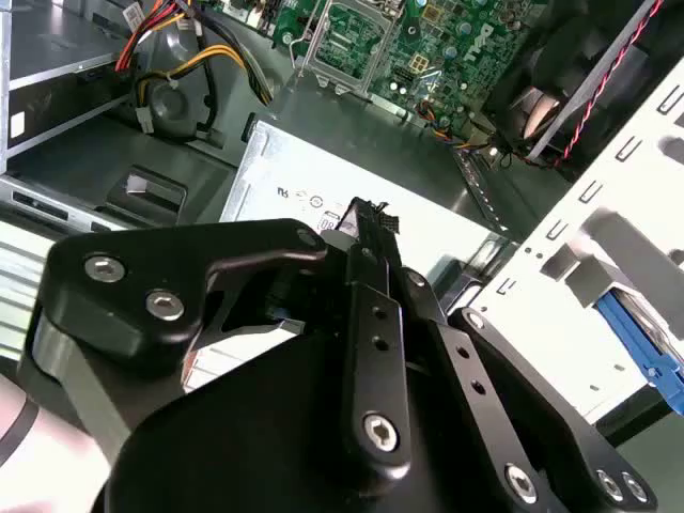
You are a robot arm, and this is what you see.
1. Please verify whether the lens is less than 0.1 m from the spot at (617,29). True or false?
false
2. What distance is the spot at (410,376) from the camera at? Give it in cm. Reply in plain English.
From where the picture was taken, the spot at (410,376) is about 9.1 cm away.
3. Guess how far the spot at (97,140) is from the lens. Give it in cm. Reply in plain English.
The range from the camera to the spot at (97,140) is 29.9 cm.
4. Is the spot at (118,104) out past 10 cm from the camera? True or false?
true
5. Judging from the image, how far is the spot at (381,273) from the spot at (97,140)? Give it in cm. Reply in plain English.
The spot at (381,273) and the spot at (97,140) sit about 27.3 cm from each other.
